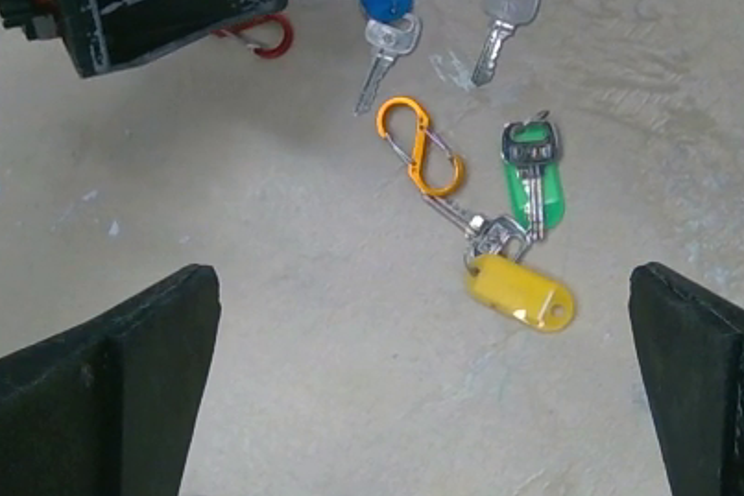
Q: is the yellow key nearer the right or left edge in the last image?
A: right
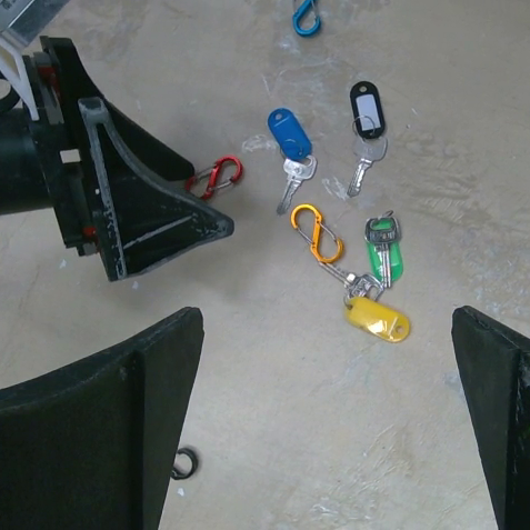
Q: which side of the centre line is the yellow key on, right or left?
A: right
